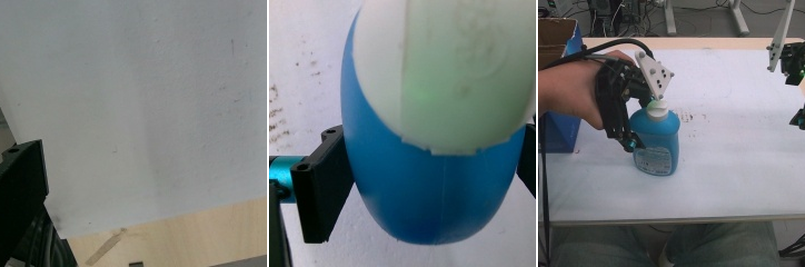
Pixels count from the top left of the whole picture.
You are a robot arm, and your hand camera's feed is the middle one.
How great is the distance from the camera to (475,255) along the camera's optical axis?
22.1 cm

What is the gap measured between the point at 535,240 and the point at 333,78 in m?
0.245

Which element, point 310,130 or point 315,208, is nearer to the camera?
point 315,208

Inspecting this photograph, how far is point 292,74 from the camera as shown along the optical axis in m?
0.231

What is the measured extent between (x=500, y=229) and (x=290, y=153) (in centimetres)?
20.9

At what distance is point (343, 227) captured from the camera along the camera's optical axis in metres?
0.225

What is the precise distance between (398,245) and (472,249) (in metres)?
0.070

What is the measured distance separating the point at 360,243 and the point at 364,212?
28 millimetres

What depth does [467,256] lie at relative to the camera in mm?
221

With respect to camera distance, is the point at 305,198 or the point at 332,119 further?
the point at 332,119

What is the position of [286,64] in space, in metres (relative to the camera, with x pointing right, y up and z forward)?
(-0.108, 0.064, 0.232)

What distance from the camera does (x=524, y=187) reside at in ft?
0.732

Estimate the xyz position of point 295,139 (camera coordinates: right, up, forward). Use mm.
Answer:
(-99, -6, 229)

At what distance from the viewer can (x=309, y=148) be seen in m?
0.228

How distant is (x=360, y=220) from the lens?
8.84 inches

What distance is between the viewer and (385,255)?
0.222 metres
